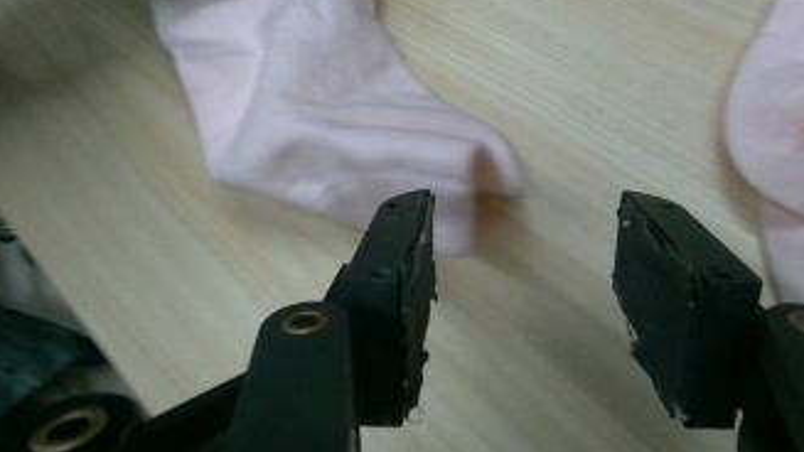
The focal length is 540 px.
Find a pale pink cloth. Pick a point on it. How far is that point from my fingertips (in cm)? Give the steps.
Where the fingertips would meet: at (520, 232), depth: about 11.2 cm
Pale pink cloth: at (328, 133), depth: about 14.8 cm
Forward = object depth - fingertip depth = 14.8 - 11.2 = 3.6 cm
Right of the fingertips: about -5.0 cm
Down from the fingertips: about -2.5 cm
Straight-line distance = sqrt(forward^2 + right^2 + down^2) = sqrt(3.6^2 + (-5.0)^2 + (-2.5)^2) = 6.6 cm
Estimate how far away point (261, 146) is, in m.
0.15
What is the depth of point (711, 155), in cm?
14.3
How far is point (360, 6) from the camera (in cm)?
18.0
